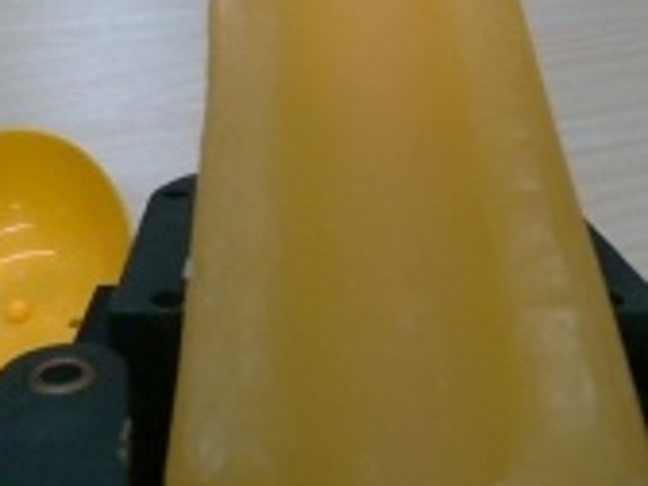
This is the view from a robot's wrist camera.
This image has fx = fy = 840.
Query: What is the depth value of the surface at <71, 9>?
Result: 390mm.
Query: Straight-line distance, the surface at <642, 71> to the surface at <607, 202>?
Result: 96mm.
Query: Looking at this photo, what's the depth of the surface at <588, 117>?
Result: 360mm.
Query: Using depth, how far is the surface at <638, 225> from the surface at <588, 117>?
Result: 63mm.
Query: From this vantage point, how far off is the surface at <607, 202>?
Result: 325mm.
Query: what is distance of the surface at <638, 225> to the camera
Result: 318mm.
